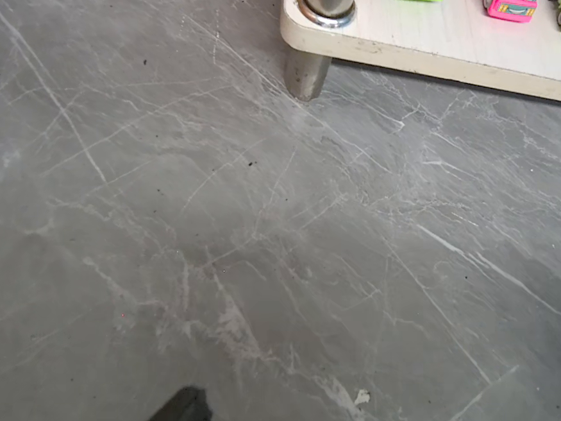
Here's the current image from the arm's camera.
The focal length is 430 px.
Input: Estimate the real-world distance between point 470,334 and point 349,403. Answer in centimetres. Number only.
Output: 7.5
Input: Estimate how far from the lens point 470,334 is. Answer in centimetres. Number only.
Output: 22.6
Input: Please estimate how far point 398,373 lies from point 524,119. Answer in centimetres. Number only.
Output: 19.9
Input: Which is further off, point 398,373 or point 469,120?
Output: point 469,120
